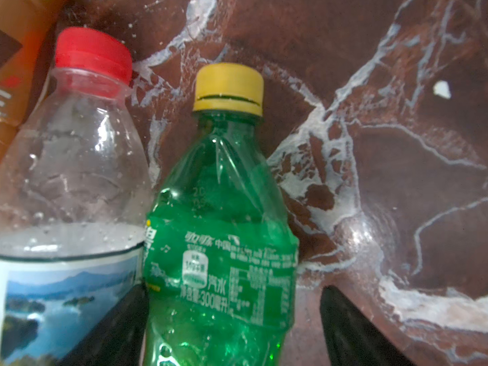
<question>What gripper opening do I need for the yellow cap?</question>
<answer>2 cm.</answer>
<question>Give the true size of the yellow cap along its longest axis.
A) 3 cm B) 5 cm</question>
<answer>A</answer>
